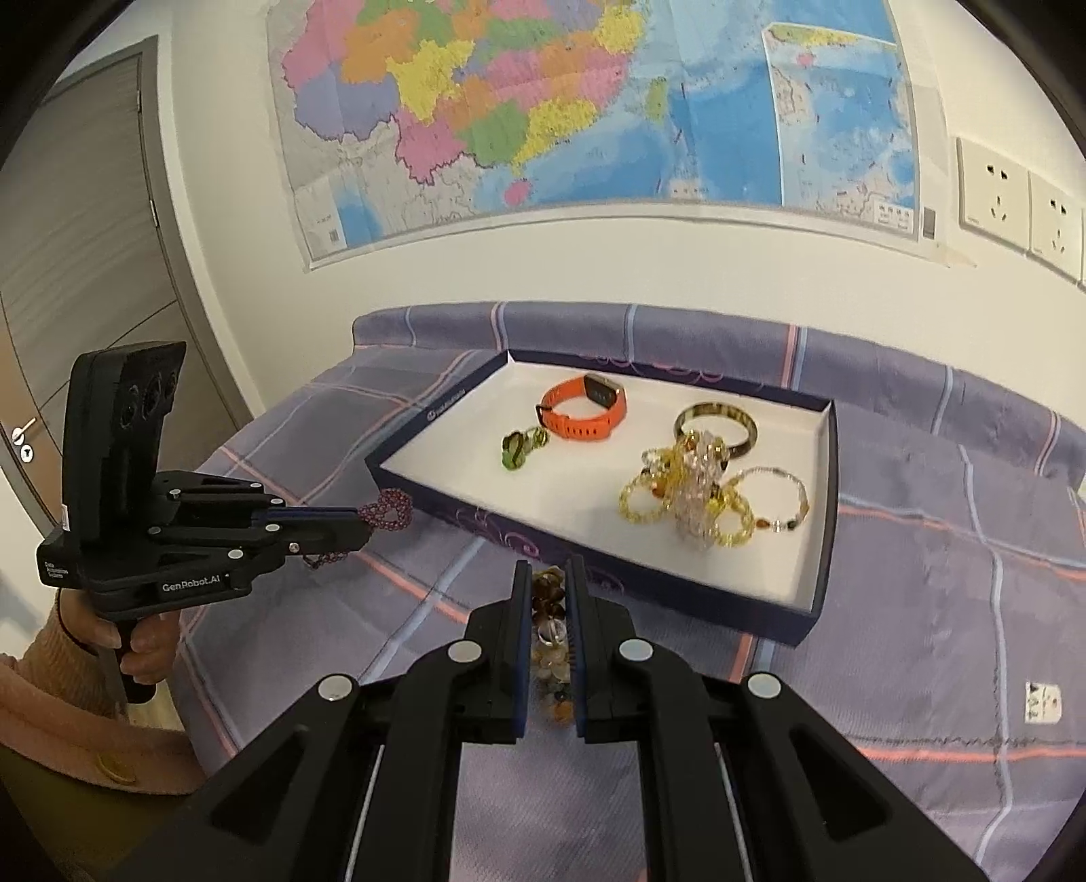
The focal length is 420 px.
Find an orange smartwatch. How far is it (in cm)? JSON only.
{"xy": [594, 387], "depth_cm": 33.3}
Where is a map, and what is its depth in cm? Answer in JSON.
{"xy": [439, 145], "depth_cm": 38.0}
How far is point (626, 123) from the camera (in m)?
0.282
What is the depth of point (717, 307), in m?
0.360
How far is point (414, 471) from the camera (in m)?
0.307
